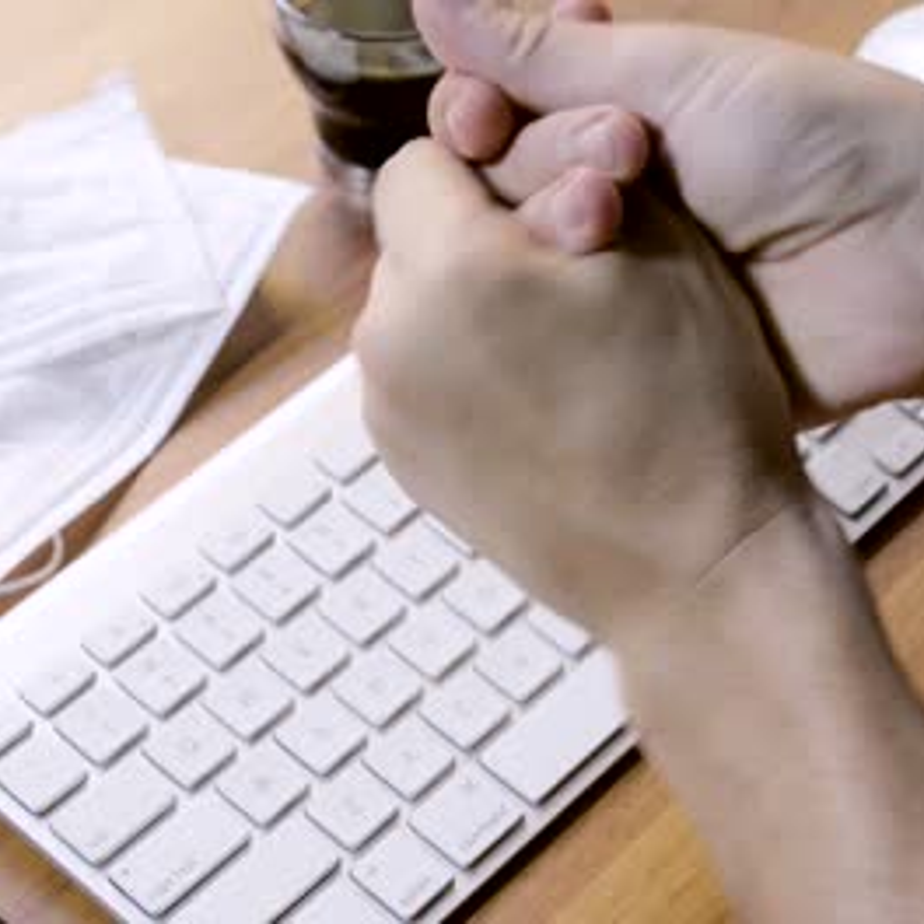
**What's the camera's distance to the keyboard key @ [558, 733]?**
Close to 637 mm.

